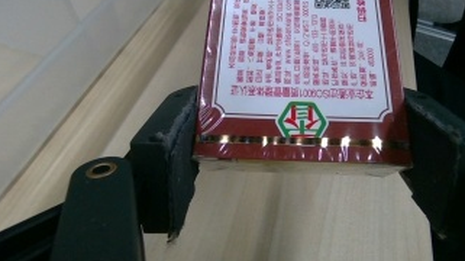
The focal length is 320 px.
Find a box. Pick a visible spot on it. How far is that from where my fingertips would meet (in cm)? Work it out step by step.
Where the fingertips would meet: at (294, 109), depth ≈ 11.4 cm
Box: at (303, 99), depth ≈ 8.0 cm
Forward = object depth − fingertip depth = 8.0 − 11.4 = -3.4 cm
Right of the fingertips ≈ -0.1 cm
Down from the fingertips ≈ -0.5 cm
Total distance = √(forward² + right² + down²) = √((-3.4)² + (-0.1)² + (-0.5)²) = 3.4 cm
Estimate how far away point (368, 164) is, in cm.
7.5
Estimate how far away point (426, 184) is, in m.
0.072
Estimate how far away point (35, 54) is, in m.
0.207
